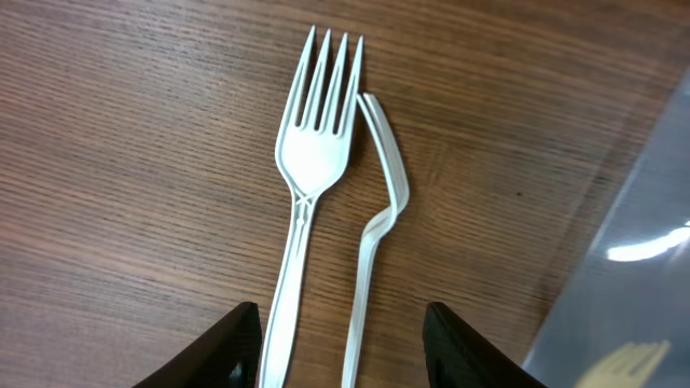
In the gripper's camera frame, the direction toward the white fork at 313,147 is up.
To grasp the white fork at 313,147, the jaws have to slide left.
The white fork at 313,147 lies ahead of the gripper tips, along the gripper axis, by 60 mm.
